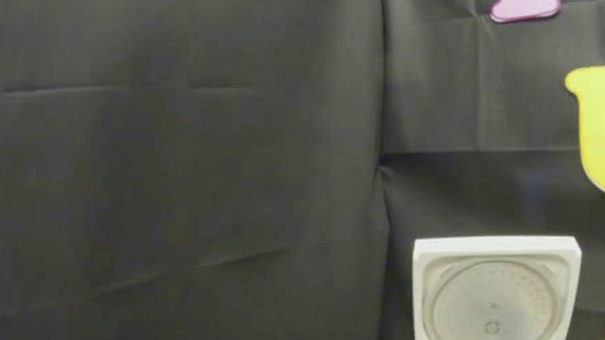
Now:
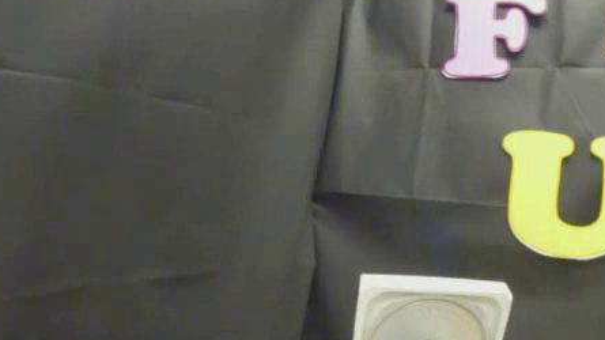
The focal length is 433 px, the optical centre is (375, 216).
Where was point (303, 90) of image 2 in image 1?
[351, 55]
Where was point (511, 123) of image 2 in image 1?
[572, 60]
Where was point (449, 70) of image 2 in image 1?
[497, 13]
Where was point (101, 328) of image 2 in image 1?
[173, 317]
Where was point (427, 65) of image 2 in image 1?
[475, 12]
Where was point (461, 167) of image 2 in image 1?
[527, 113]
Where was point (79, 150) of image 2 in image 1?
[124, 150]
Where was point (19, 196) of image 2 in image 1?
[72, 204]
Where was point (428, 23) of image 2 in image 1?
out of view
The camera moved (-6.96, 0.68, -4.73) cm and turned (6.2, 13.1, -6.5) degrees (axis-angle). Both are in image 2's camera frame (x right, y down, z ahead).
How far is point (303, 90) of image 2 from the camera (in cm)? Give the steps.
Match in image 1: (351, 55)
Lens distortion: too large to triangulate
Depth ≈ 120.7 cm
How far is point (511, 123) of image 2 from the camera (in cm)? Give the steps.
Match in image 1: (572, 60)
Lens distortion: too large to triangulate
Depth ≈ 106.1 cm
